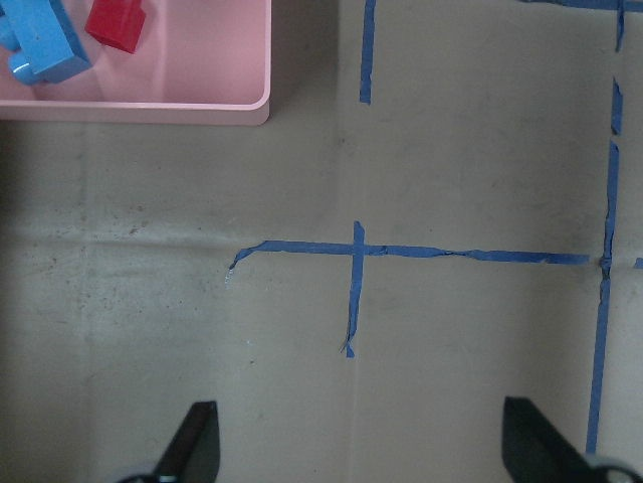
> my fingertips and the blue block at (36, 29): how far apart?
Close to 16 inches.
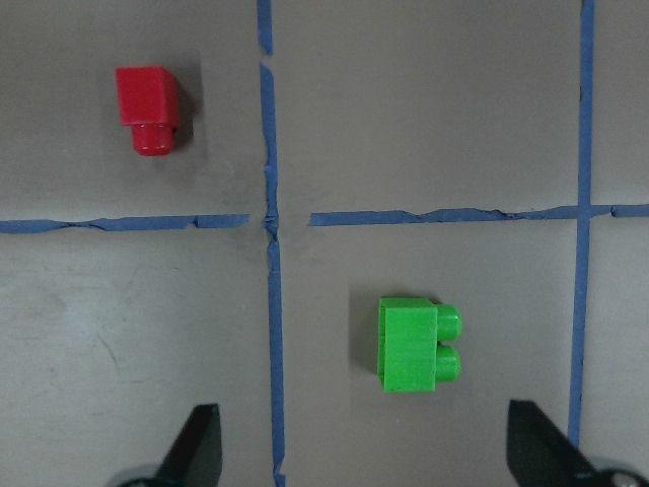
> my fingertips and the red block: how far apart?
Close to 10 inches.
